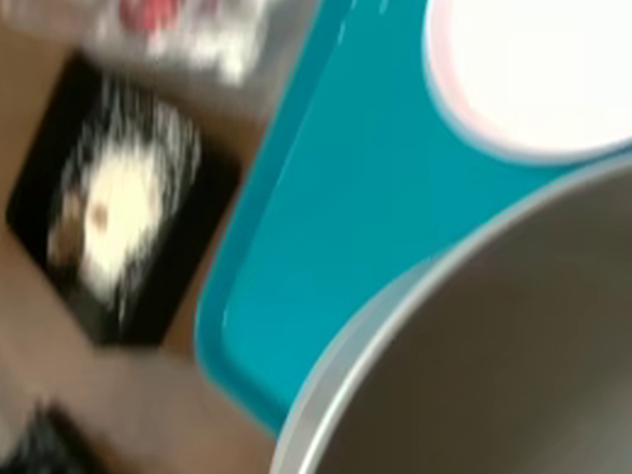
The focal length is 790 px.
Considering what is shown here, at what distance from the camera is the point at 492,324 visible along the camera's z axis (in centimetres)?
12.0

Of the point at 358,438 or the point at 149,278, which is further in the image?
the point at 149,278

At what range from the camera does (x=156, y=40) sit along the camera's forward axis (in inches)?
25.00

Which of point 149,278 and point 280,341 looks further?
point 149,278

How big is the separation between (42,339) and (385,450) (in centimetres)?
70.5

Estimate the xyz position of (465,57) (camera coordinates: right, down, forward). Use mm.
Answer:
(82, -99, 454)

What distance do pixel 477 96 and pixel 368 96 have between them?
0.314 feet

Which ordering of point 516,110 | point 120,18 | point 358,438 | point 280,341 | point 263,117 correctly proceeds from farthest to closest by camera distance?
point 120,18 → point 263,117 → point 280,341 → point 516,110 → point 358,438

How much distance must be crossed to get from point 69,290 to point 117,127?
0.520ft

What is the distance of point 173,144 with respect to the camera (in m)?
0.662

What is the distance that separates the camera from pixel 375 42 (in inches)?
20.71

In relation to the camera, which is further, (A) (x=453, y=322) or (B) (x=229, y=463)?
(B) (x=229, y=463)

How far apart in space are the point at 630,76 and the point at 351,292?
0.636 ft

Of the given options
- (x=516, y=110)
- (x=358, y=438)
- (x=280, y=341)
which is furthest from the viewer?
(x=280, y=341)

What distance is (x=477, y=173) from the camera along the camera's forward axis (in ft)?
1.462

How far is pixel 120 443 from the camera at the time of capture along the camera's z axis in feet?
2.053

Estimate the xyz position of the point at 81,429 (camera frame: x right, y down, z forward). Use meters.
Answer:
(-0.206, 0.168, 0.670)

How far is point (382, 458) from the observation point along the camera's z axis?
116 millimetres

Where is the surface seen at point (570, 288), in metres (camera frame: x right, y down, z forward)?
(0.038, 0.008, 0.121)

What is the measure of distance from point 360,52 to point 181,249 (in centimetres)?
20.2

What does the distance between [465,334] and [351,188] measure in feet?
1.295

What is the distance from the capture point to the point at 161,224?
2.070 feet

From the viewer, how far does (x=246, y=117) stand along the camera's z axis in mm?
608
